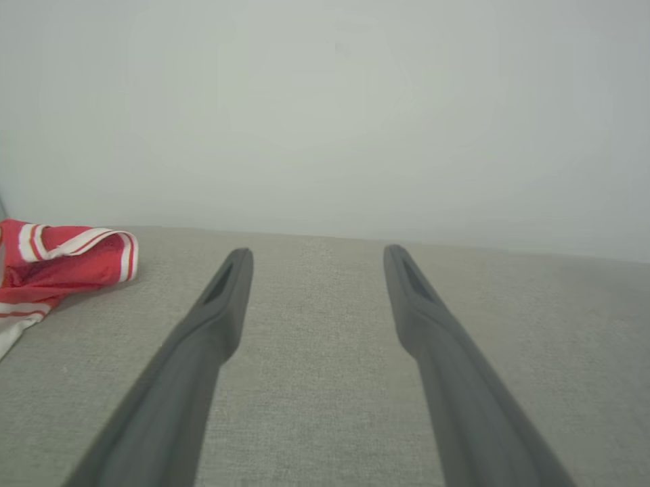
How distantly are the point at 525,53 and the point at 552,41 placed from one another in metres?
0.04

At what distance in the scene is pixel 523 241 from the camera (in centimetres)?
65.4

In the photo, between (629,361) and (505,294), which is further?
(505,294)

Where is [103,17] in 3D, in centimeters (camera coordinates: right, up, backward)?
(-34.5, 35.3, -49.1)

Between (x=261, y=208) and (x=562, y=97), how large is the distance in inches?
22.30

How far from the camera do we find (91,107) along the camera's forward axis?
554mm

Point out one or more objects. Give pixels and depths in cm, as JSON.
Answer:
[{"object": "garment", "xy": [37, 271], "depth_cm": 28.4}]

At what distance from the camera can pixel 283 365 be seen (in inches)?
10.15

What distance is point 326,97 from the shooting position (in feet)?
1.77

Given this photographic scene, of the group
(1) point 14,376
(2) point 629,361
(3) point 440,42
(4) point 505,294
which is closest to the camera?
(1) point 14,376

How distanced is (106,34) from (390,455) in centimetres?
67.3

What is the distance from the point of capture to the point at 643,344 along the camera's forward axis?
30.2 centimetres

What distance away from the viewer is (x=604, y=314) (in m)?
0.34

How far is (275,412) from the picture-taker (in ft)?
0.74

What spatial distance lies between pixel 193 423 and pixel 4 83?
2.533ft

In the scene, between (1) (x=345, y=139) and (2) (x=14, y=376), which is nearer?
(2) (x=14, y=376)

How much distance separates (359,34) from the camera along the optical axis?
1.628 ft

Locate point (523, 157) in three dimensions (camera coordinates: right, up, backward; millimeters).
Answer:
(358, 155, -577)
